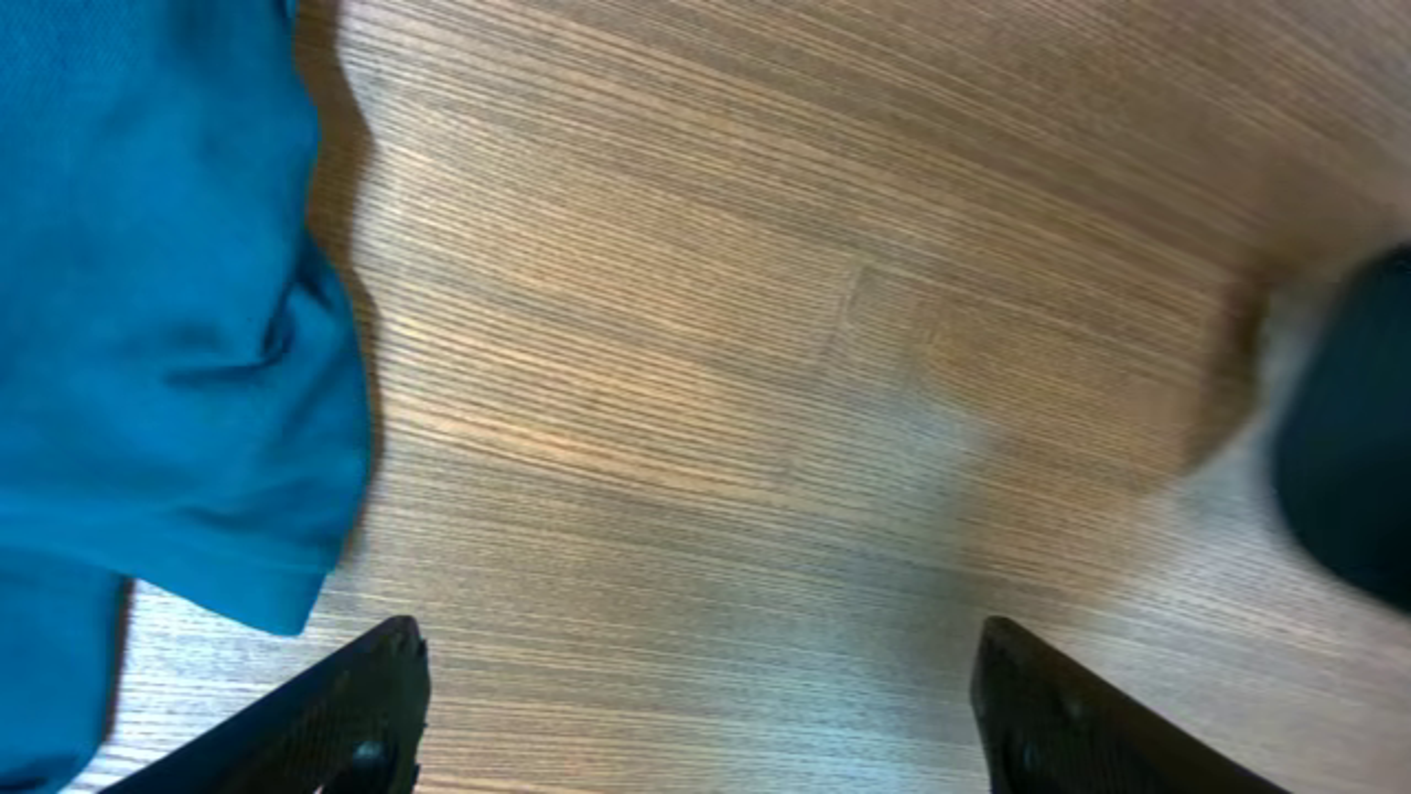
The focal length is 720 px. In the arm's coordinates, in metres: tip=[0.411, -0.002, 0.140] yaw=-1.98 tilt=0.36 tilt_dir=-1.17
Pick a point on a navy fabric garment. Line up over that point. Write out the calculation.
Navy fabric garment: pixel (184, 389)
Spot straight below the gripper: (587, 411)
Error right in the image ≈ -0.106 m
Error up in the image ≈ 0.017 m
Image right, in the arm's axes = (cos(yaw), sin(yaw)) = (cos(-1.98), sin(-1.98)) = (-0.398, -0.917)
Image up, in the arm's axes = (-sin(yaw), cos(yaw)) = (0.917, -0.398)
Move = error right × image right + error up × image up = -0.106 × (-0.398, -0.917) + 0.017 × (0.917, -0.398) = (0.058, 0.090) m
New position = tip + move = (0.411, -0.002) + (0.058, 0.090) = (0.469, 0.088) m
Distance to move = √(0.058² + 0.090²) = 0.107 m
Lined up before moving (within 0.02 m)? 0.107 ≥ 0.02, so no
